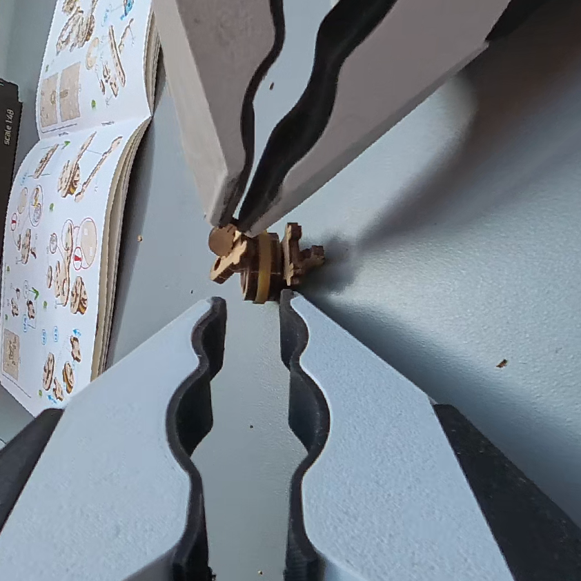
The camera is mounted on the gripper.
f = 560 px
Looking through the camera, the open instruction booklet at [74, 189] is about 26cm away.
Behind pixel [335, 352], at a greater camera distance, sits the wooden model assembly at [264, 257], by 4cm.
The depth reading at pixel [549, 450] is 10cm.
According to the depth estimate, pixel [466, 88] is 13cm from the camera.
